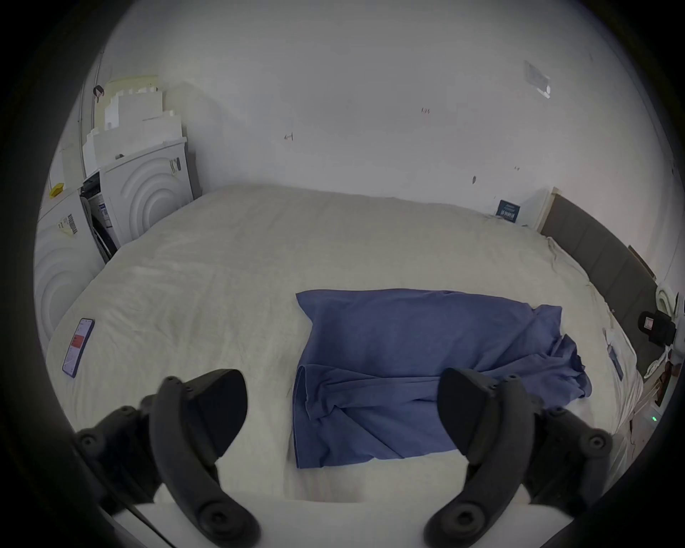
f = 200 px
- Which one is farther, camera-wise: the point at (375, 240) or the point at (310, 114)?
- the point at (310, 114)
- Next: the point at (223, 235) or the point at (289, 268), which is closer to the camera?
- The point at (289, 268) is nearer.
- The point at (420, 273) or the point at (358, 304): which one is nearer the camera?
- The point at (358, 304) is nearer the lens.
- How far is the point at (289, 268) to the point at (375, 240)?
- Roughly 25.4 cm.
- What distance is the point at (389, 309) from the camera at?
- It's roughly 36.4 cm from the lens.
